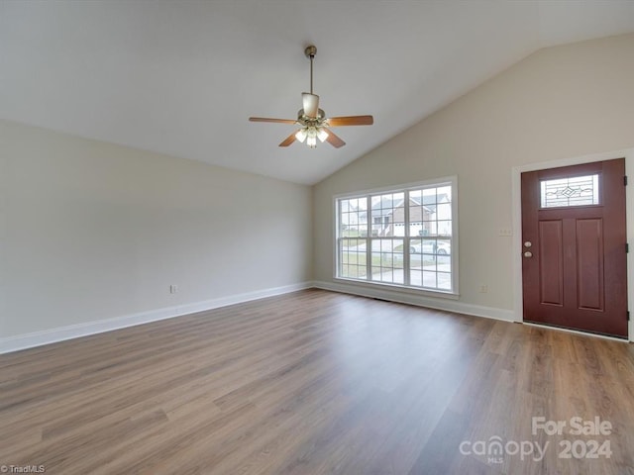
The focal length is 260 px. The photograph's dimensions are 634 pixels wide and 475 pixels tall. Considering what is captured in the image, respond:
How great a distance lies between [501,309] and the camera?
12.2 feet

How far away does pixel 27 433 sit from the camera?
164 centimetres

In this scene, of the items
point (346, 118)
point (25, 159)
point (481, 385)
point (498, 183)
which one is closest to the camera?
point (481, 385)

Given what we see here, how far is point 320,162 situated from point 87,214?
149 inches

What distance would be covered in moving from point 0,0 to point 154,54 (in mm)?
954

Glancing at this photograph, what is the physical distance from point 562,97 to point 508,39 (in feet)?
3.40

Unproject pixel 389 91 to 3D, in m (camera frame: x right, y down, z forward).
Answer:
(1.02, -2.04, 3.60)

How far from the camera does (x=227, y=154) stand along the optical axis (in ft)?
14.2

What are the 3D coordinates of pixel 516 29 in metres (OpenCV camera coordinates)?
(2.30, -2.40, 2.97)

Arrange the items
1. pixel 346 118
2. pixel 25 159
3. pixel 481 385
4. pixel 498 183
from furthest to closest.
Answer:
pixel 498 183 > pixel 25 159 > pixel 346 118 > pixel 481 385

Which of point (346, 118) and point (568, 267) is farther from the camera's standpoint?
point (568, 267)

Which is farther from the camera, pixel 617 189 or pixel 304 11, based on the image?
pixel 617 189

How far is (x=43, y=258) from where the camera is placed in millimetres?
3045

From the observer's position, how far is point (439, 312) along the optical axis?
411 centimetres

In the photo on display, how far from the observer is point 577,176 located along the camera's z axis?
321 centimetres

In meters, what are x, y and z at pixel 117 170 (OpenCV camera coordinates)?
(-2.76, -0.92, 3.57)

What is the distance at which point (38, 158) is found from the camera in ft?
9.98

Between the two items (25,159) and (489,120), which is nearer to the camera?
(25,159)

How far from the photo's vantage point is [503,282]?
3.71m

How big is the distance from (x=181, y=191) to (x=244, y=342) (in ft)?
8.73

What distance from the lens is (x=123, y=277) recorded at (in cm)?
360

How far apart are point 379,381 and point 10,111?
467cm

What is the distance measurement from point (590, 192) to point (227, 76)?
4514 mm
